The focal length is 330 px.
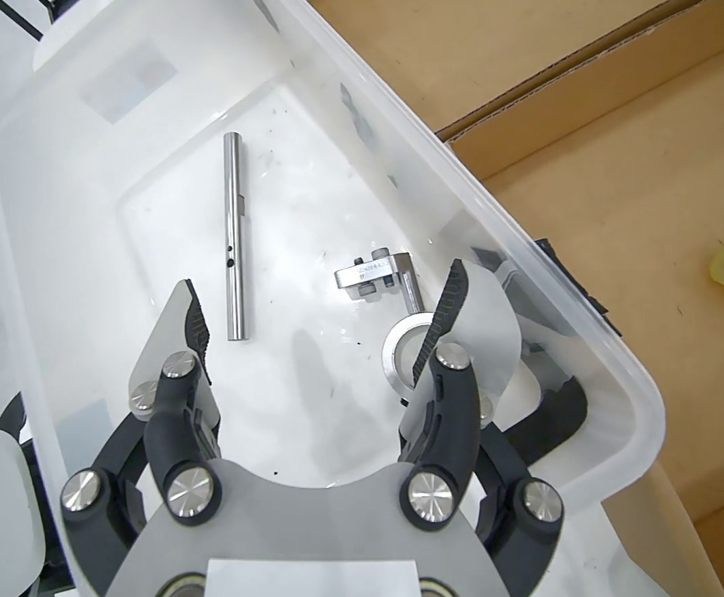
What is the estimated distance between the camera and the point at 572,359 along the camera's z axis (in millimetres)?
113

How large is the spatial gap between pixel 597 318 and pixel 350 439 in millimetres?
141

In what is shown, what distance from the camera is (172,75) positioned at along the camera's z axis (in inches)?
8.00

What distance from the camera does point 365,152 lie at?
0.662 feet

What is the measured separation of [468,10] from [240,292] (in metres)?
0.254

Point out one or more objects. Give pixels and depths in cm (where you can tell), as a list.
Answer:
- long steel rod [236, 236]: 21.7 cm
- clear plastic bin [344, 63]
- ring [392, 354]

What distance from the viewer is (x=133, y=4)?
152 millimetres

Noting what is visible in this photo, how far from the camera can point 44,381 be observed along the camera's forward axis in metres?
0.140

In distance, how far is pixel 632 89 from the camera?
181 millimetres

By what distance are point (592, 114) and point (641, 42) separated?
4.6 centimetres

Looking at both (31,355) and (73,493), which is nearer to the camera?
(73,493)

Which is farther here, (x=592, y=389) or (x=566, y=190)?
(x=566, y=190)

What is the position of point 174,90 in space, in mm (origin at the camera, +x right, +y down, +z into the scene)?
(-139, -152, 214)

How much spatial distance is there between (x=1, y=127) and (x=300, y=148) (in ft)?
0.599

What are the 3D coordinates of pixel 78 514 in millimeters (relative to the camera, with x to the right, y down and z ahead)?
(-57, 44, 60)

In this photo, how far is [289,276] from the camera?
21.1cm

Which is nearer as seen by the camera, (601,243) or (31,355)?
(31,355)

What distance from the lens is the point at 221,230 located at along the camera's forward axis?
225mm
